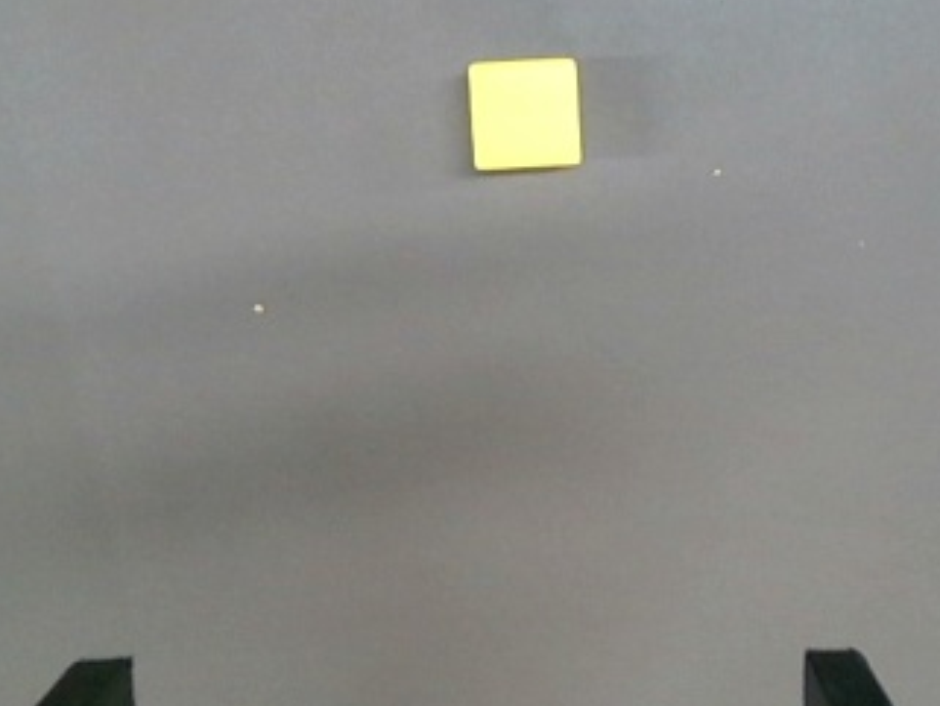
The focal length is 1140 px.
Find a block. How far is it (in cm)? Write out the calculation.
Position in the image: (525, 115)
Edges: (522, 58), (528, 172)
Apparent size = √((528 - 522)² + (172 - 58)²) = 114 px
True size ≈ 5.3 cm
Distance = focal length × true size / apparent size = 1140 × 5.3 / 114 = 53.0 cm
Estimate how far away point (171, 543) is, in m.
0.615
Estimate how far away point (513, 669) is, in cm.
62.0
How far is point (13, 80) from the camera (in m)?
0.574
